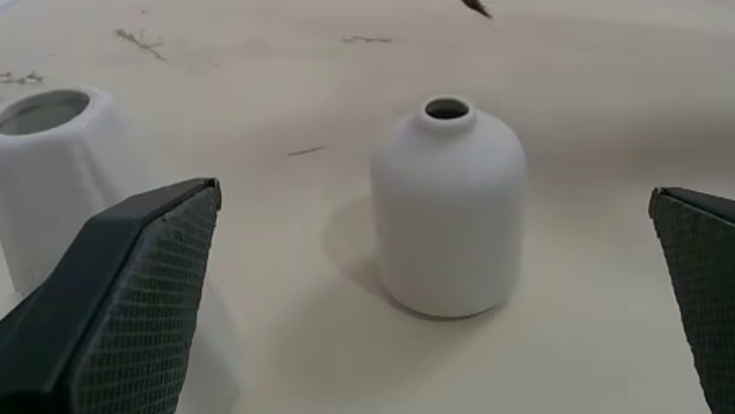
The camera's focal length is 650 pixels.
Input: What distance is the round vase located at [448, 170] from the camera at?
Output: 10.4 inches
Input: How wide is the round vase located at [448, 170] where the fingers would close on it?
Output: 2.6 inches
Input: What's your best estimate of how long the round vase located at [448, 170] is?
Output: 3.9 inches
